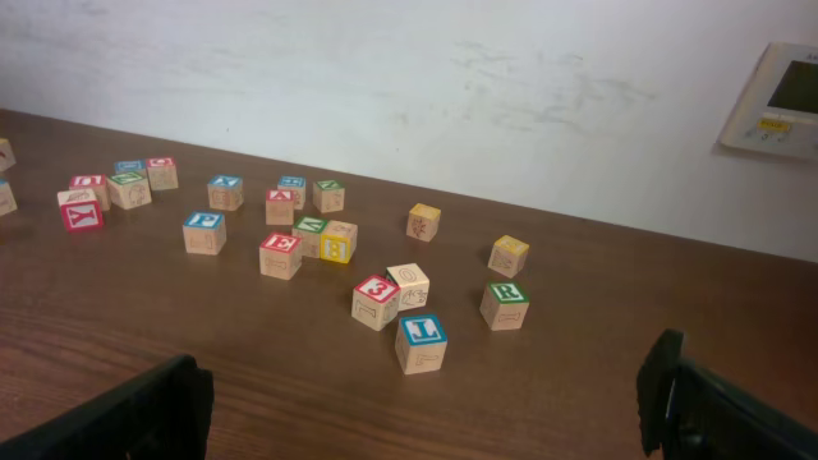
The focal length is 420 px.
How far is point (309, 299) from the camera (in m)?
0.38
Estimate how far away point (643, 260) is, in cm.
53.6
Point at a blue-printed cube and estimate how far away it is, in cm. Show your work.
Location: (206, 228)
Endpoints: (204, 212), (204, 253)
Size in pixels = 253 - 212 = 41 px
Actual size ~ 4.1 cm
Depth = focal length * actual size / size in pixels = 420 * 4.1 / 41 = 42.0 cm
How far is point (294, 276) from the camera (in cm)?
40.0
